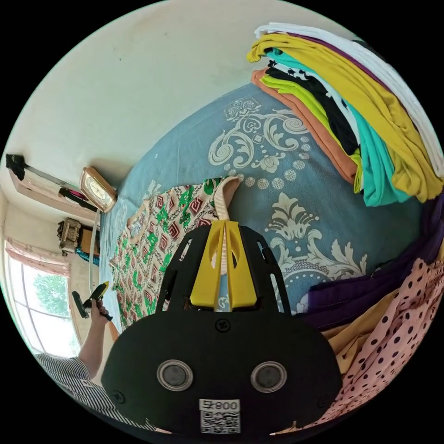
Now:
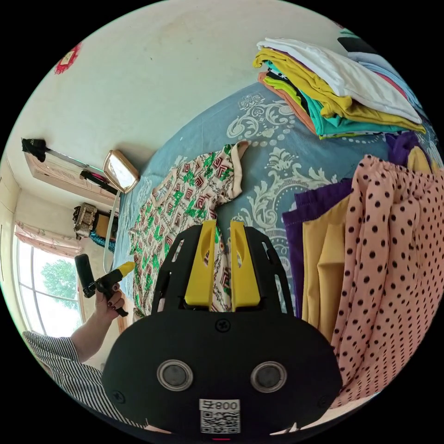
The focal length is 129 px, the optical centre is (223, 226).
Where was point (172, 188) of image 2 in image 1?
[146, 226]
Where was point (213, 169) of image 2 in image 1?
[190, 214]
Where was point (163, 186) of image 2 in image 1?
[137, 220]
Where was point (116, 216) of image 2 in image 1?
[98, 232]
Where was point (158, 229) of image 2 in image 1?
[136, 274]
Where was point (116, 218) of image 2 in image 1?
[98, 234]
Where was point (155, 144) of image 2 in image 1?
[130, 159]
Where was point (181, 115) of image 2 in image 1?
[156, 126]
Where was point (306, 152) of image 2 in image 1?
[331, 211]
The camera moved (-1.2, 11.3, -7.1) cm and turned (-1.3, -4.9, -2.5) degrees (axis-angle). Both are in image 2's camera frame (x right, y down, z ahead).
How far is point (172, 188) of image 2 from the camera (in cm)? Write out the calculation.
Match in image 1: (146, 226)
Lens distortion: too large to triangulate
Depth ≈ 40.9 cm
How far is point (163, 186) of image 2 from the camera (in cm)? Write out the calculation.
Match in image 1: (137, 220)
Lens distortion: too large to triangulate
Depth ≈ 45.7 cm
